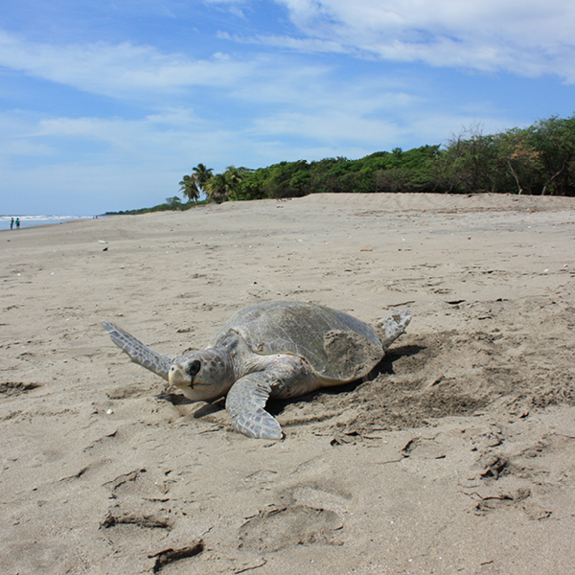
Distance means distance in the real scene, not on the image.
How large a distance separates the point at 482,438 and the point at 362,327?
1.63m

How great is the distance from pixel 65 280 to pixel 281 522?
668 cm

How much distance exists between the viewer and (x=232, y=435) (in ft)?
8.64

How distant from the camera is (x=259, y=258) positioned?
8.71 metres

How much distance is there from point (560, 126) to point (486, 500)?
33.9 metres

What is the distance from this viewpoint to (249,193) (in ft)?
202

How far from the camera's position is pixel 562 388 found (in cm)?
276

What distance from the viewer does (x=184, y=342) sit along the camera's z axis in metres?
4.25

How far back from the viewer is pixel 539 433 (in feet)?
7.57

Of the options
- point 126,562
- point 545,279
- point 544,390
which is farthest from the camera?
point 545,279

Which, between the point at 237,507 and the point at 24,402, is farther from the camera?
the point at 24,402

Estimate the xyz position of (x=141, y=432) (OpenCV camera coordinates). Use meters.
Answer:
(-0.87, 0.86, 2.66)

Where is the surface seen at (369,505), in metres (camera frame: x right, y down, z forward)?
(0.34, 0.90, 1.85)

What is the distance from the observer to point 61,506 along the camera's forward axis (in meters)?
1.97

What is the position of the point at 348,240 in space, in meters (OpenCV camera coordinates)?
(1.44, -1.12, 10.60)

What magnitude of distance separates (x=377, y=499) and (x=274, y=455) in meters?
0.63

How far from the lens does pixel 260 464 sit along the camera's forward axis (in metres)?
2.26

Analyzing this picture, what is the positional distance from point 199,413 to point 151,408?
0.32 meters

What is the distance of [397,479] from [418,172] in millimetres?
37449

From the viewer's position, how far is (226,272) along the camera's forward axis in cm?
740

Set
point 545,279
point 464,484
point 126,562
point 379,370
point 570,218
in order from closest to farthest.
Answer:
1. point 126,562
2. point 464,484
3. point 379,370
4. point 545,279
5. point 570,218

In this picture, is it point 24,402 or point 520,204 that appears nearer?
point 24,402

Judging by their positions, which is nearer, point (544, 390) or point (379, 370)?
point (544, 390)
